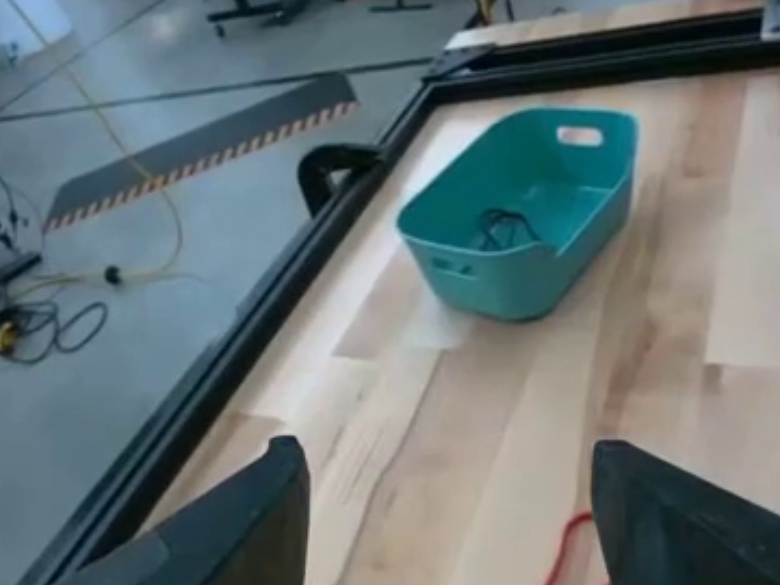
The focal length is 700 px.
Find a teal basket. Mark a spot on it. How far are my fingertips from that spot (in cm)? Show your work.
Where the fingertips would meet: at (454, 469), depth ~ 11.0 cm
Teal basket: at (521, 211), depth ~ 49.3 cm
Forward = object depth - fingertip depth = 49.3 - 11.0 = 38.3 cm
Right of the fingertips ~ 8.2 cm
Down from the fingertips ~ -11.4 cm
Total distance = sqrt(forward**2 + right**2 + down**2) = sqrt(38.3**2 + 8.2**2 + (-11.4)**2) = 40.8 cm
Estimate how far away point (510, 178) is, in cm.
49.8
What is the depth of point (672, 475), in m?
0.091
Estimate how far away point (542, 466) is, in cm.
33.8
